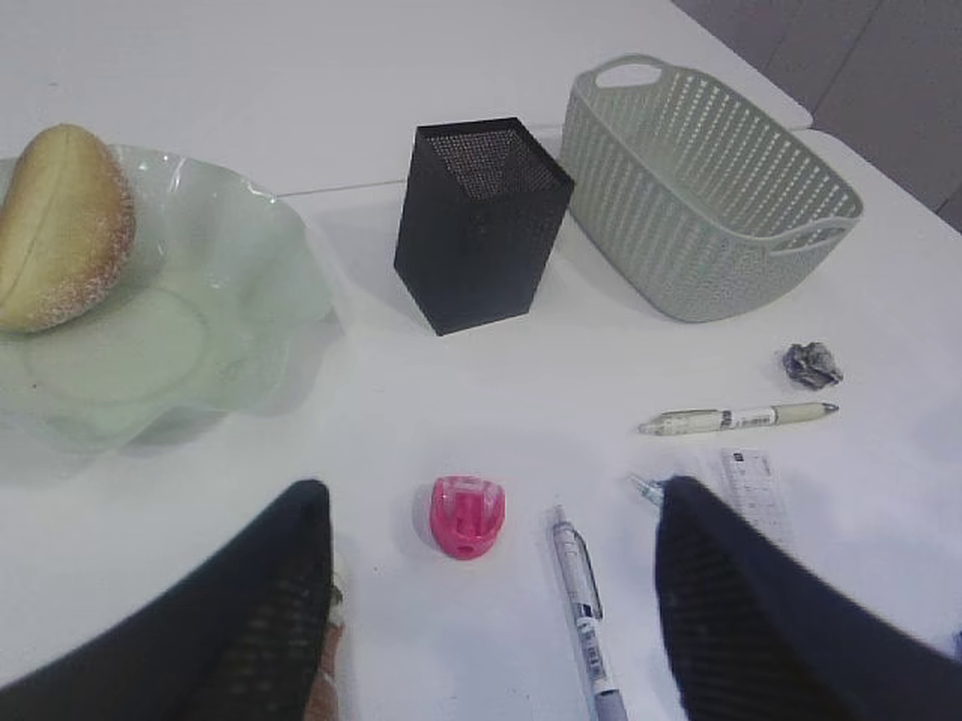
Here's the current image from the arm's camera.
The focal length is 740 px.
Query: How far does the arm still need to advance before the fingertips are even with the pink sharpener, in centimeters?
Result: around 21.5 centimetres
Query: what is distance of the bread to the camera
Answer in centimeters.
Result: around 37.9 centimetres
Query: fingers to the pen holder at (486,202) how far
Answer in centimeters.
Result: around 29.8 centimetres
Query: Give me the side offset to the bread, measured from the fingertips. Answer in centimeters.
Result: left: 21.4 centimetres
Query: How far to the left or right of where the gripper is pointing is the pink sharpener, in centimeters?
Result: left: 1.1 centimetres
